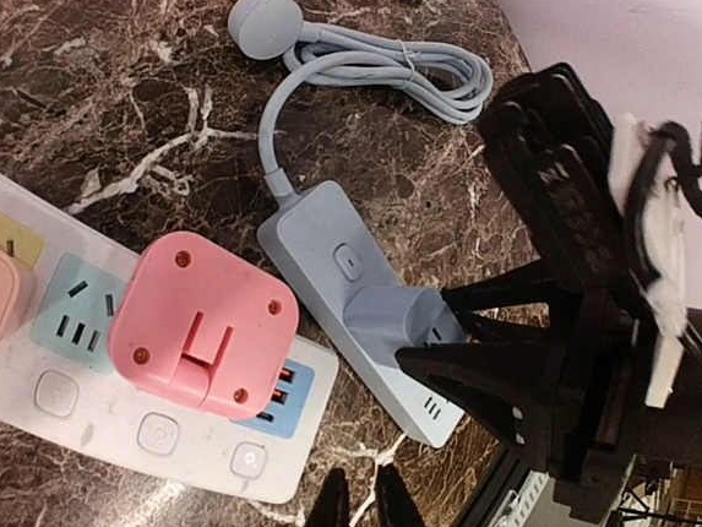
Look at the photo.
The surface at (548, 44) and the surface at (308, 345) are 50.0 centimetres apart.
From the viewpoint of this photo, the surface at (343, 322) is 20.4 centimetres away.
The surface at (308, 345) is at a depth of 18.5 centimetres.
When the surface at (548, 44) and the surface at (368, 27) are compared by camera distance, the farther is the surface at (548, 44).
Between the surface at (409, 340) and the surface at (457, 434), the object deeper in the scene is the surface at (457, 434).
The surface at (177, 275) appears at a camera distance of 13.4 centimetres.
